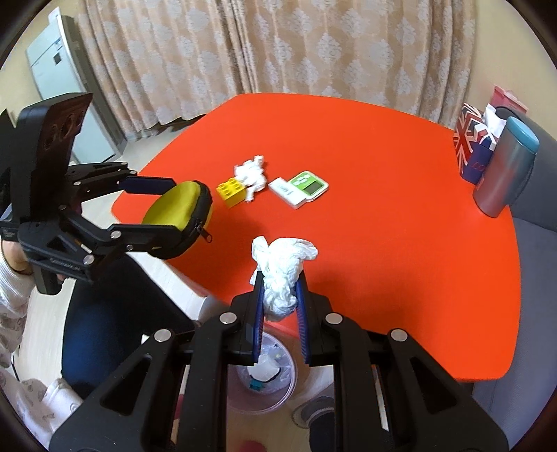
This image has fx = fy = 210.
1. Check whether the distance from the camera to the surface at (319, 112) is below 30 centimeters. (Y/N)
N
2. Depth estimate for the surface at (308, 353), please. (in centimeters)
Roughly 6.7 centimeters from the viewpoint.
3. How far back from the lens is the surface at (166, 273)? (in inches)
It's 31.3 inches away.
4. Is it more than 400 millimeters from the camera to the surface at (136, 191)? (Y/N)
N
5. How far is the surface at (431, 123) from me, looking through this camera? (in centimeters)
Close to 37.7 centimeters.
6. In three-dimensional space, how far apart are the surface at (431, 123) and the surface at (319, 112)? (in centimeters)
28.3 centimeters
